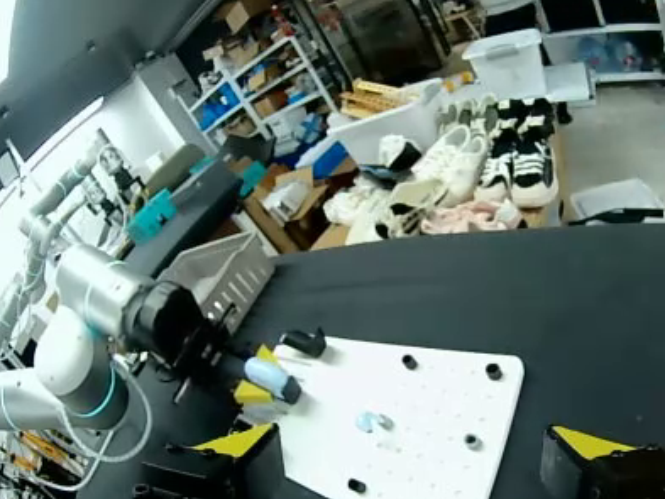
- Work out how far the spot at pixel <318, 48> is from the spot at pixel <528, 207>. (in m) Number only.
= 3.06
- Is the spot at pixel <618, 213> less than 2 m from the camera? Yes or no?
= yes
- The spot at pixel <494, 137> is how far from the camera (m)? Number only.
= 1.00
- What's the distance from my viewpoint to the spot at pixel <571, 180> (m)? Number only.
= 1.52
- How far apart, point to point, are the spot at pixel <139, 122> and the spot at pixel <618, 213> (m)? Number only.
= 5.28
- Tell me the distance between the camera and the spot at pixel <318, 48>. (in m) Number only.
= 3.09
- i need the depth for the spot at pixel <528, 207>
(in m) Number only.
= 0.74
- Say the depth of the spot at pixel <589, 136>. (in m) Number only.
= 1.73
